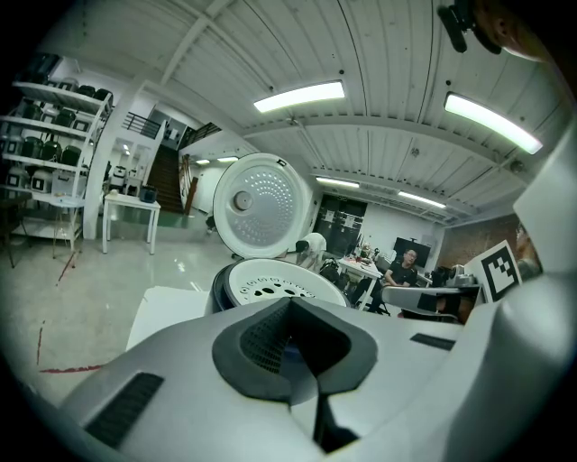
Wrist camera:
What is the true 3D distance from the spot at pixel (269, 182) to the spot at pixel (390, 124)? 2.19 m
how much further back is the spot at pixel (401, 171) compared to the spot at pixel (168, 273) 1.04 m
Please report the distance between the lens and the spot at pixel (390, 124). 1.32 m
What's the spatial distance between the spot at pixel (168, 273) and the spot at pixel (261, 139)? 3.42 m
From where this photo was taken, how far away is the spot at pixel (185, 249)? 2.14 m
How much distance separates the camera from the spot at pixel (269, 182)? 0.33 m
